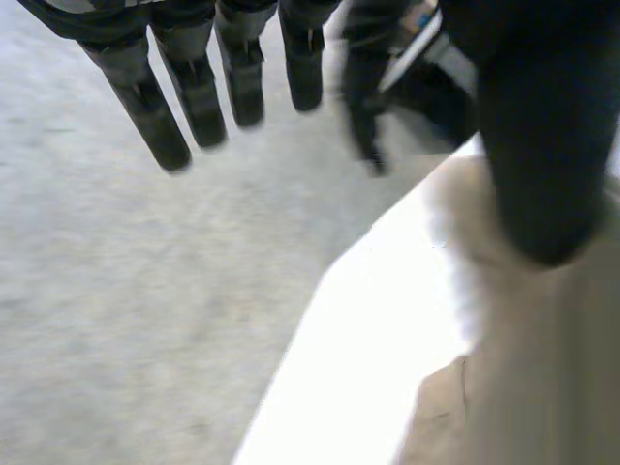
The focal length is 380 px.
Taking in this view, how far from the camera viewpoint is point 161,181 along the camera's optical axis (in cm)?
78.1

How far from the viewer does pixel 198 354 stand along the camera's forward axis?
633 mm

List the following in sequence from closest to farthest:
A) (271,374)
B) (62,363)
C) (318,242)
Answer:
(62,363) < (271,374) < (318,242)

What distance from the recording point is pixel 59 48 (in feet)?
2.707

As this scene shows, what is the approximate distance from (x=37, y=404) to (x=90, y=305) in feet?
0.484

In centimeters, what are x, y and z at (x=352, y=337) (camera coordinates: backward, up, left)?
(-49.6, -13.3, -5.4)

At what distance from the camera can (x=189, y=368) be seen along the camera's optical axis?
61.3cm

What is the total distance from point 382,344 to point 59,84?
81.8cm

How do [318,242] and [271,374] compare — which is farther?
[318,242]

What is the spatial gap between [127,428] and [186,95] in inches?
21.44

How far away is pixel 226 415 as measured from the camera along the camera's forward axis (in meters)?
0.605

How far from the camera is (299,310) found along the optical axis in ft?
2.605

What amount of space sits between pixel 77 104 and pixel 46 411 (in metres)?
0.588

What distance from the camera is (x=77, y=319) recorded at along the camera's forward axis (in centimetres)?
56.6

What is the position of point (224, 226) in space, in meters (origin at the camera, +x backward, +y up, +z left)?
(-0.807, 0.020, 0.184)

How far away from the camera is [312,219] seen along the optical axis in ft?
3.175

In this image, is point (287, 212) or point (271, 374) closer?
point (271, 374)

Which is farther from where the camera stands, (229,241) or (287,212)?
(287,212)

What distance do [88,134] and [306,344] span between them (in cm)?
58.9

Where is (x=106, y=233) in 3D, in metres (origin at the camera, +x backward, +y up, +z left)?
(-0.659, 0.003, 0.357)

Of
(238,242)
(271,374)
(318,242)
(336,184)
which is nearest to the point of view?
(271,374)

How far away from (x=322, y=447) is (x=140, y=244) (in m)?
0.484

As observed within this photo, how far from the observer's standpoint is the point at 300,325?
772 millimetres
